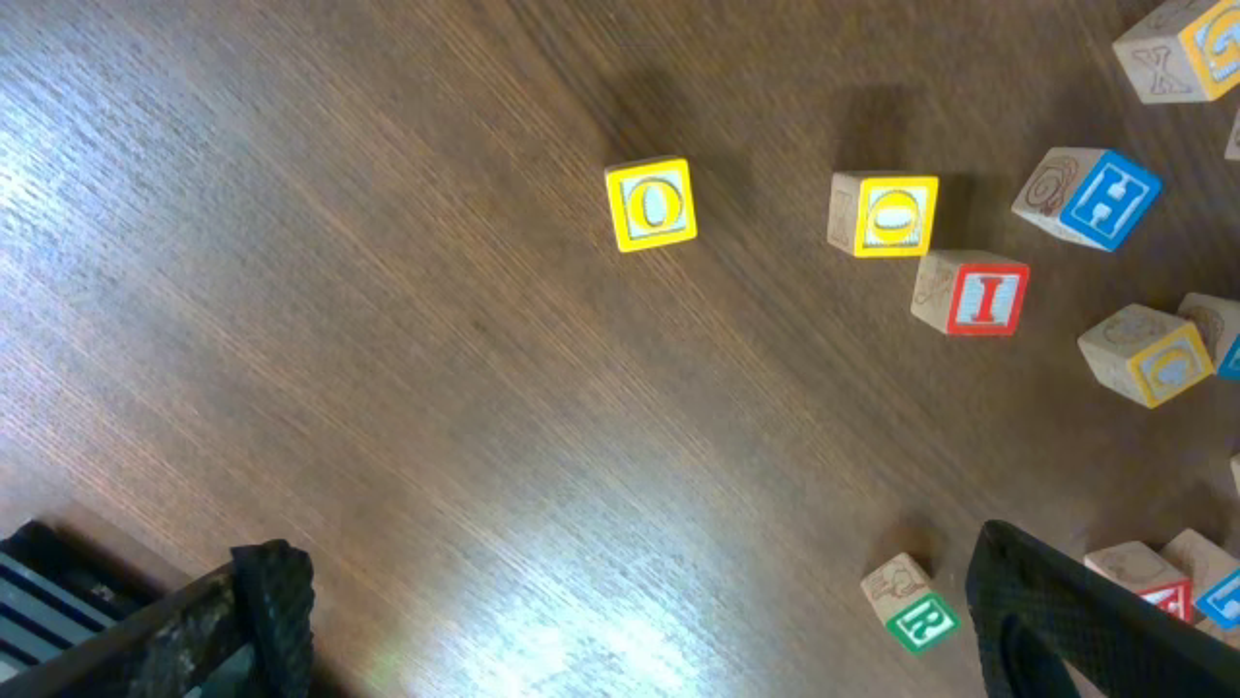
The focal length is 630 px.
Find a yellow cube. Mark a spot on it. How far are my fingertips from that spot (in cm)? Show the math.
Where the fingertips would meet: pixel (614, 573), depth ≈ 9.5 cm
Yellow cube: pixel (648, 185), depth ≈ 23.2 cm
Ahead = object depth - fingertip depth = 23.2 - 9.5 = 13.7 cm
Right of the fingertips ≈ 1.1 cm
Down from the fingertips ≈ -9.5 cm
Total distance = √(ahead² + right² + down²) = √(13.7² + 1.1² + (-9.5)²) = 16.7 cm
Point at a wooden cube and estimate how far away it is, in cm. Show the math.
Location: (1144, 349)
Opposite edges: (1122, 311), (1171, 397)
Span in the image = √((1171 - 1122)² + (397 - 311)²) = 99 px
True span ≈ 4.2 cm
Depth = focal length × true span / span in the image = 630 × 4.2 / 99 = 26.7 cm
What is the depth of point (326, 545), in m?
0.317
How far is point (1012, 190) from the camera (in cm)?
26.9
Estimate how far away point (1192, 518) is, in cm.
33.4
